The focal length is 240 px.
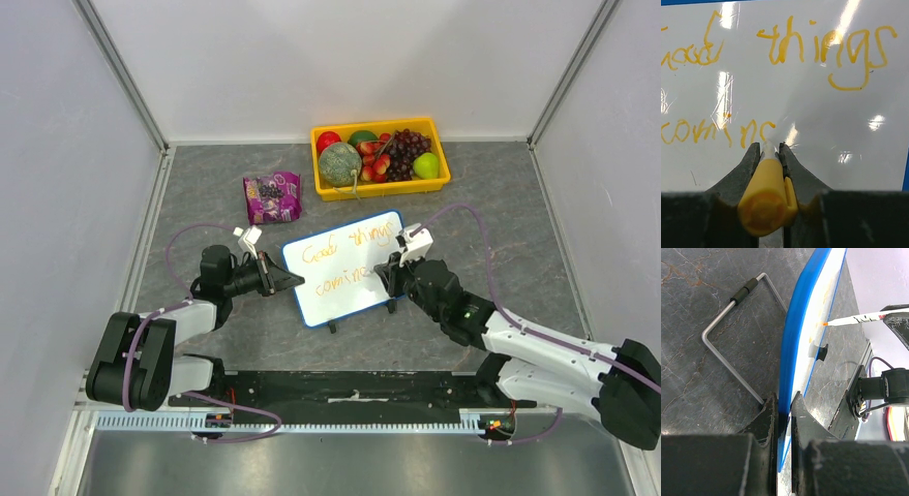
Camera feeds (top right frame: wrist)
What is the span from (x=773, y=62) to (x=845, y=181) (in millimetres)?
122

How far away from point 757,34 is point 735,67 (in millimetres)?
35

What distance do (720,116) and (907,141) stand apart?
0.165 meters

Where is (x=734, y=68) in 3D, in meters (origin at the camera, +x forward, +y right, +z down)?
(0.208, -0.046, -0.050)

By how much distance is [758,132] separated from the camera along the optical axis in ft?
0.721

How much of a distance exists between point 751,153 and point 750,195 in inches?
2.31

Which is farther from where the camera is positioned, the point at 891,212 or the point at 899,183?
the point at 899,183

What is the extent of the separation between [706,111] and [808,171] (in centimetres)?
15.6

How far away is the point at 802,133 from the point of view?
21.0 cm

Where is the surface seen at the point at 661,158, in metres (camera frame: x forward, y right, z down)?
(0.257, -0.139, 0.039)

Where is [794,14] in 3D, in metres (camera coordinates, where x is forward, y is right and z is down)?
(0.184, 0.007, -0.086)

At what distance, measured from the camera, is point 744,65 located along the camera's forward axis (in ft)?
0.672

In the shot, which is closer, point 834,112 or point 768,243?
point 834,112

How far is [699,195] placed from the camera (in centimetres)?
3.5

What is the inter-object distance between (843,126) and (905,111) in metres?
0.048

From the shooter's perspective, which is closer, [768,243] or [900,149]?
[900,149]

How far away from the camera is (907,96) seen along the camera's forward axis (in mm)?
182

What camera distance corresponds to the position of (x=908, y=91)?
18.0 cm

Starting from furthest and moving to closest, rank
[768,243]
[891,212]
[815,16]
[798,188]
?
[768,243]
[815,16]
[798,188]
[891,212]

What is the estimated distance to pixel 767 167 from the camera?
3.76 inches

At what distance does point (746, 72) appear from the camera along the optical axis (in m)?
0.206

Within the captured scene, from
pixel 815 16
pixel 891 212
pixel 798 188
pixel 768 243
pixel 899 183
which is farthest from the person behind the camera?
pixel 768 243

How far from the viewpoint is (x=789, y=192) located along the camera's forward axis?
78 mm
